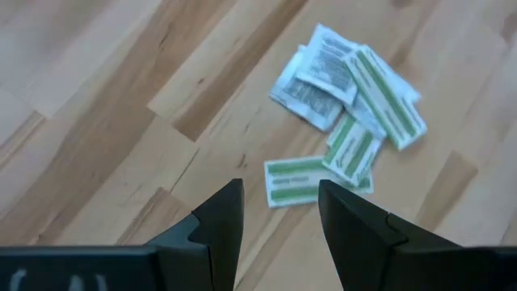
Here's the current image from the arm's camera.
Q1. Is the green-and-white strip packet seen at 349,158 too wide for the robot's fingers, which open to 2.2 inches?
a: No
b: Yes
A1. a

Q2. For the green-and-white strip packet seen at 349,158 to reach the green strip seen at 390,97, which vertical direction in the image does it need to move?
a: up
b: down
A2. a

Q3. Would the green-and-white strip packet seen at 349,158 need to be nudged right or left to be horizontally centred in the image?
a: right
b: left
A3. b

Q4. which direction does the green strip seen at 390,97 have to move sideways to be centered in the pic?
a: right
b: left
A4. b

